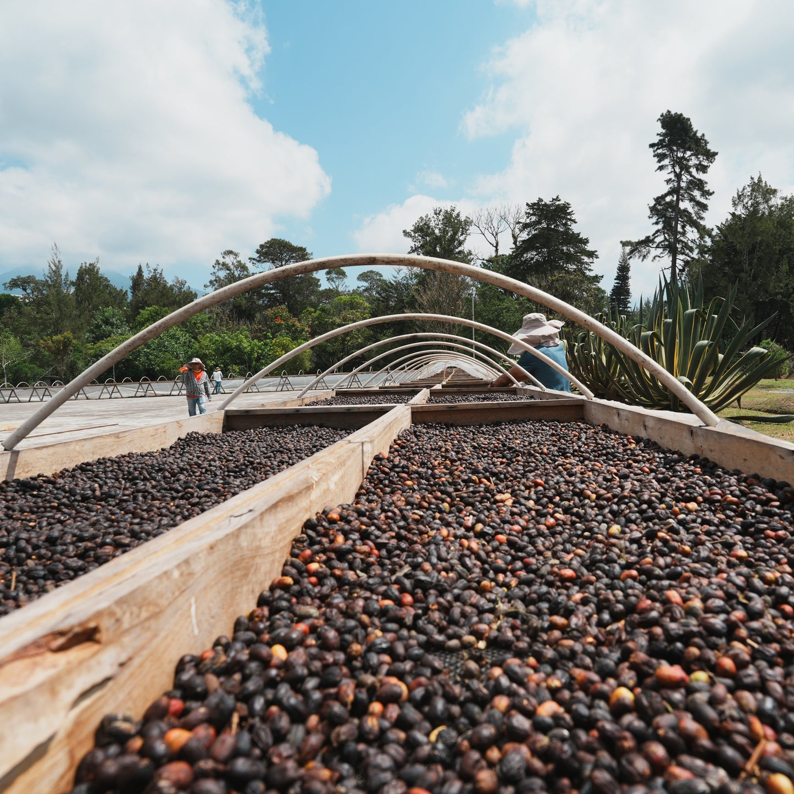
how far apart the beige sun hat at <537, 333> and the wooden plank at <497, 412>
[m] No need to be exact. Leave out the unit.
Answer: 1.1
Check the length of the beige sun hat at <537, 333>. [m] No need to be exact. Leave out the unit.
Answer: 0.4
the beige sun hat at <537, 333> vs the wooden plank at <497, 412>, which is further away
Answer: beige sun hat
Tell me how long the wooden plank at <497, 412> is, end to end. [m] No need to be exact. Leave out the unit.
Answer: 0.7
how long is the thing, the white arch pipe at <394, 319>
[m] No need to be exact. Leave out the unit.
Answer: 1.8
